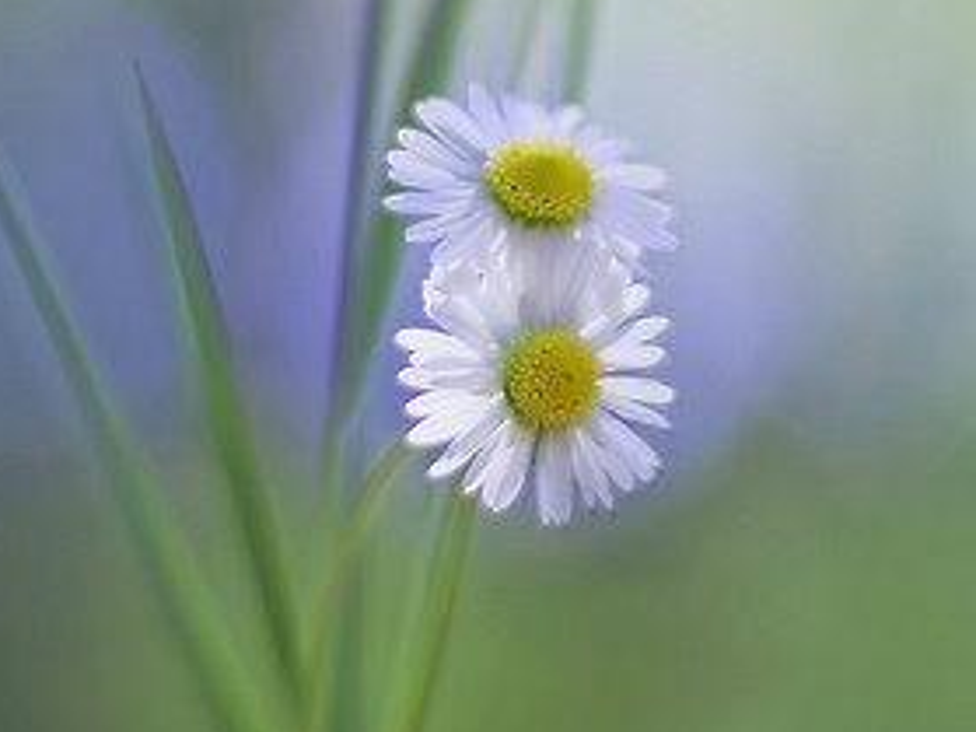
(1) How much length does the pair of daisies have (cm)? Reply in plain English.
Solution: 3.3 cm end to end.
(2) How wide is the pair of daisies from the gripper's point of view (cm)? Reply in plain English.
Solution: Best guess: 1.9 cm.
(3) In this picture, how far from the camera is the yellow pollen disc near (540, 183) (cm)? Reply in plain English.
Solution: Somewhere near 26.0 cm.
(4) Does a 1 cm opening suffice to grasp the white daisy flower near (536, 380) across its width?
Solution: no
